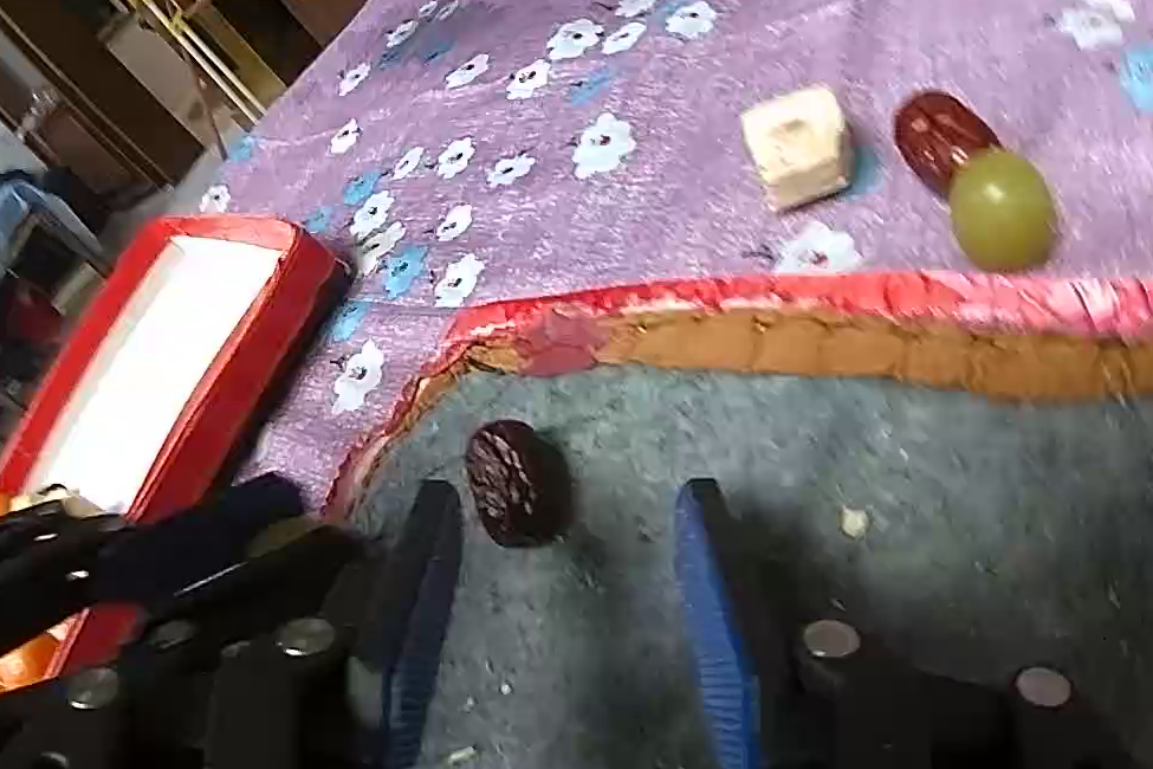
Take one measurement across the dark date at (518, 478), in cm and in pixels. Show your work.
Actual span ≈ 2.8 cm
Edge pixels: (504, 419), (536, 548)
Span in the image = √((536 − 504)² + (548 − 419)²) = 133 px
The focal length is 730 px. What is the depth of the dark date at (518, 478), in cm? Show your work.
Depth = focal length × actual span ÷ span in the image = 730 × 2.8 ÷ 133 = 15.4 cm
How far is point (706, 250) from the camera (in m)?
0.182
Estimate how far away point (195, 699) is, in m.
0.065
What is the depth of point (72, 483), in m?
0.305
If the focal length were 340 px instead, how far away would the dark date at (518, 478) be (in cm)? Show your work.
Depth = focal length × actual span ÷ span in the image = 340 × 2.8 ÷ 133 = 7.2 cm
